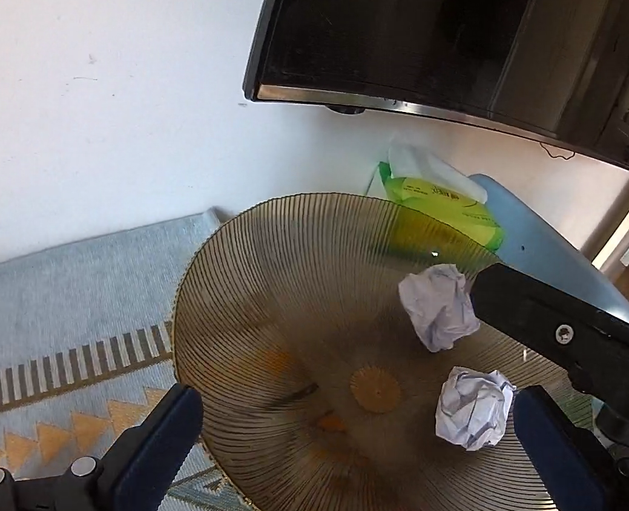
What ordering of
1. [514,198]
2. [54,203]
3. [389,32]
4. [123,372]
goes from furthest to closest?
[514,198] → [54,203] → [123,372] → [389,32]

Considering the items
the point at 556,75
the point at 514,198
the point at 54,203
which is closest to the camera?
the point at 54,203

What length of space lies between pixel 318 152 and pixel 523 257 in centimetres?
25.1

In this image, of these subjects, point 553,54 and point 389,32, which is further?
point 553,54

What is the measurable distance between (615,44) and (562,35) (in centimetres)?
12.4

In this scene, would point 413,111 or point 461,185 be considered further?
point 461,185

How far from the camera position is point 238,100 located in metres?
0.266

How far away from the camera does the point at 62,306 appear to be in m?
0.223

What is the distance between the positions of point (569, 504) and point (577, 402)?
0.195m

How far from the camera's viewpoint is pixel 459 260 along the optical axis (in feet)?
0.993

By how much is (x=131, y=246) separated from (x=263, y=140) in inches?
5.49

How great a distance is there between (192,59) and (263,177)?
0.131 meters

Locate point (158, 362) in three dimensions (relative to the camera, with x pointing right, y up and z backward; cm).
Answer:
(-10.1, -6.6, -21.6)

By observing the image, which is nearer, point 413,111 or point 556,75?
point 413,111

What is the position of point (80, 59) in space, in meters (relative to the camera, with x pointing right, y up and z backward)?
(-0.153, 0.126, -0.180)

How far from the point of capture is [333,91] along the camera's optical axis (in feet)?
0.595

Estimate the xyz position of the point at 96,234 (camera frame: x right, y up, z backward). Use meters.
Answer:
(-0.182, 0.020, -0.272)

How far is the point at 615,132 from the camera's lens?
402 millimetres

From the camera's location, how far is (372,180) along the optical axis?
0.398m

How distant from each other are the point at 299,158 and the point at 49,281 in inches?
9.42

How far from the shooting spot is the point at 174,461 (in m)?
0.082

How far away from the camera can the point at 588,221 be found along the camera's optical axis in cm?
90.1

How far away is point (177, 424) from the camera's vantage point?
0.087 metres
